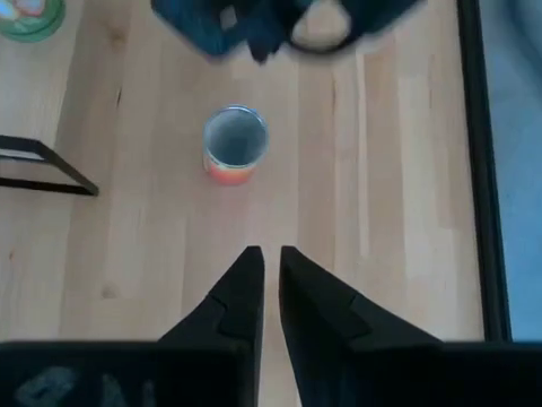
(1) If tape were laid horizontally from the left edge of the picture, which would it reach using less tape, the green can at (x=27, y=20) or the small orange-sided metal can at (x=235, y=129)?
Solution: The green can
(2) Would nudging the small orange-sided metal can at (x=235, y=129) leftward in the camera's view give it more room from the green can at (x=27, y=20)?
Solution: No
